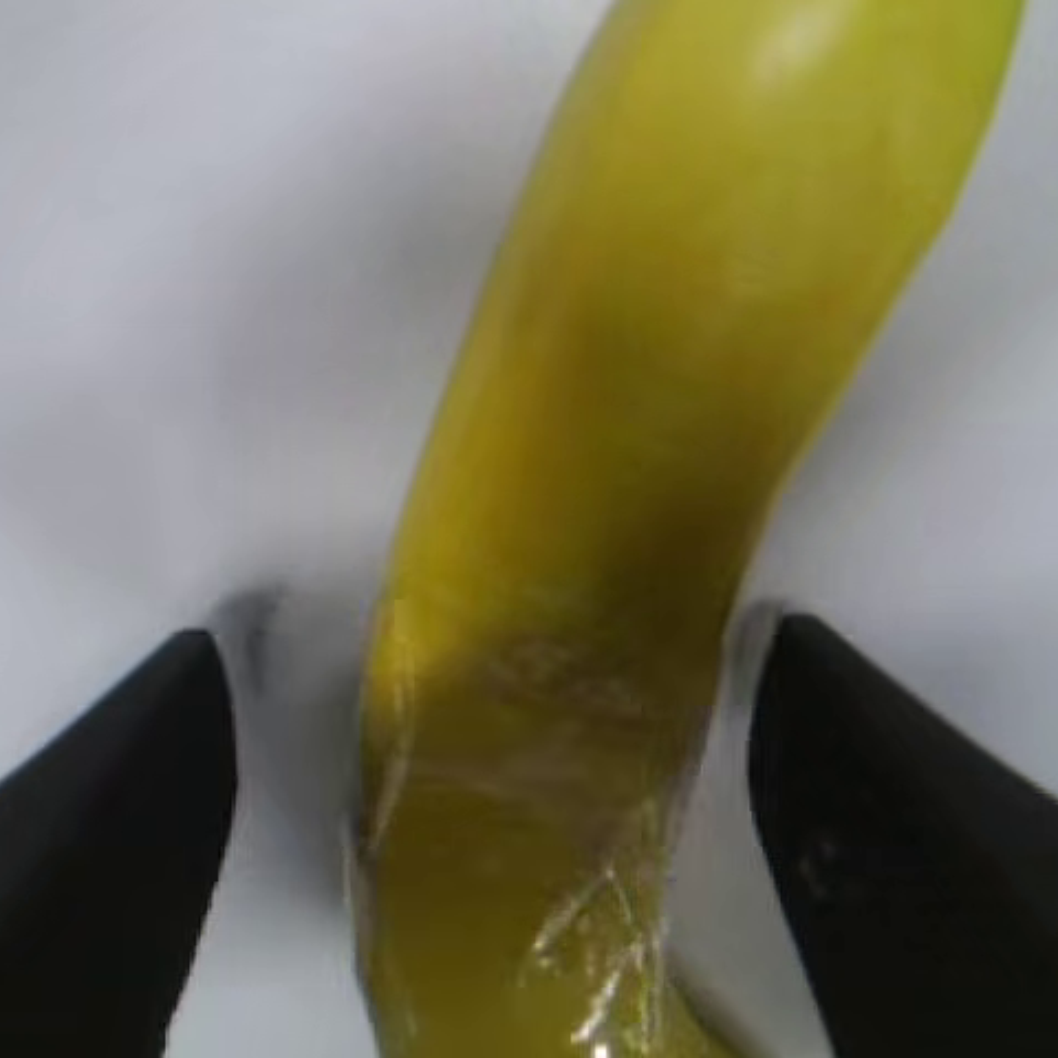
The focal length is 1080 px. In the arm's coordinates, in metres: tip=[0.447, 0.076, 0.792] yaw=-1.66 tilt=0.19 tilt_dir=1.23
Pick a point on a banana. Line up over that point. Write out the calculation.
Banana: pixel (677, 530)
Spot straight below the gripper: (497, 706)
Error right in the picture ≈ 0.018 m
Error up in the picture ≈ 0.021 m
Picture right, in the arm's axes = (cos(yaw), sin(yaw)) = (cos(-1.66), sin(-1.66)) = (-0.089, -0.996)
Picture up, in the arm's axes = (-sin(yaw), cos(yaw)) = (0.996, -0.089)
Move = error right * picture right + error up * picture up = 0.018 * (-0.089, -0.996) + 0.021 * (0.996, -0.089) = (0.019, -0.020) m
New position = tip + move = (0.447, 0.076) + (0.019, -0.020) = (0.466, 0.056) m
Distance to move = sqrt(0.019^2 + (-0.020)^2) = 0.028 m
Already lined up (within 0.02 m)? 0.028 >= 0.02, so no
